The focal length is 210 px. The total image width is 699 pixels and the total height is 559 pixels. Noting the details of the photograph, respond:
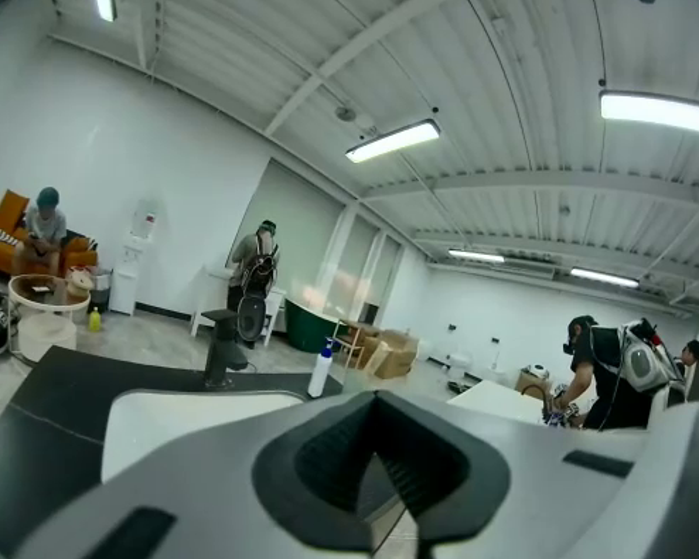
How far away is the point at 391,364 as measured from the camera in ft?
8.998

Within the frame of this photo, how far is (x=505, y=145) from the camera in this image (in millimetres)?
1466

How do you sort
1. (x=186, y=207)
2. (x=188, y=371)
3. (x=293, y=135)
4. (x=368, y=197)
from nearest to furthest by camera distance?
(x=188, y=371)
(x=186, y=207)
(x=293, y=135)
(x=368, y=197)

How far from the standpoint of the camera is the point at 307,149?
2750 mm

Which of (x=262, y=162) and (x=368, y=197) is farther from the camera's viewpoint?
(x=368, y=197)

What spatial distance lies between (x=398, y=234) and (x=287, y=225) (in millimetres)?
2350

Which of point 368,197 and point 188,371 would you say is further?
point 368,197

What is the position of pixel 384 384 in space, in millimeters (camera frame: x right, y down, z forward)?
(429, 1355, 2543)

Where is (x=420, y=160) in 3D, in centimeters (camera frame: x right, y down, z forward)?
(81.0, -140.9, 223.9)

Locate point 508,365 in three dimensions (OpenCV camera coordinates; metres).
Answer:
(3.111, 1.709, 3.342)

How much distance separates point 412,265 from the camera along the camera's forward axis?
4.747m

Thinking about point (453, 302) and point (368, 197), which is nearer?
point (368, 197)

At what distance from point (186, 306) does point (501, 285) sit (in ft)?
17.934

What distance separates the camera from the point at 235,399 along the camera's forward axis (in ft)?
1.362

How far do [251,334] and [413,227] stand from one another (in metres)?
3.621

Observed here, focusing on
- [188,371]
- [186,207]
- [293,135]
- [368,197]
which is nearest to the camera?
[188,371]

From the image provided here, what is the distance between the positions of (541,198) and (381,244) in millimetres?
2815

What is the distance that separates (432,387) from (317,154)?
12.624 feet

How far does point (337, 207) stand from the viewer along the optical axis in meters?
3.572

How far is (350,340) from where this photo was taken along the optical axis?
111.68 inches

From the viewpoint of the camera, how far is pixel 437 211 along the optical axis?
3.243 metres

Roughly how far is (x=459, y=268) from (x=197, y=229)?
4773mm

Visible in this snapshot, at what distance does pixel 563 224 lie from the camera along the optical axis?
1.962 metres
